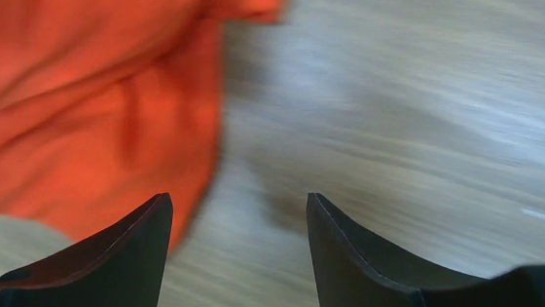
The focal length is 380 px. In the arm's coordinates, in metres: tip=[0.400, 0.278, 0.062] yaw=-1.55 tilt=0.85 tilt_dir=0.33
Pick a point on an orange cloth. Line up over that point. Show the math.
Orange cloth: pixel (80, 22)
Spot straight below the gripper: (269, 185)
Offset right in the picture ≈ -0.051 m
Offset up in the picture ≈ 0.067 m
Picture right, in the arm's axes = (cos(yaw), sin(yaw)) = (cos(-1.55), sin(-1.55)) = (0.021, -1.000)
Picture up, in the arm's axes = (-sin(yaw), cos(yaw)) = (1.000, 0.021)
Move = offset right × picture right + offset up × picture up = -0.051 × (0.021, -1.000) + 0.067 × (1.000, 0.021) = (0.066, 0.052) m
Goal = tip + move = (0.400, 0.278) + (0.066, 0.052) = (0.466, 0.330) m
Length of the move = √(0.066² + 0.052²) = 0.084 m
Lined up to begin with (within 0.02 m)? 0.084 ≥ 0.02, so no
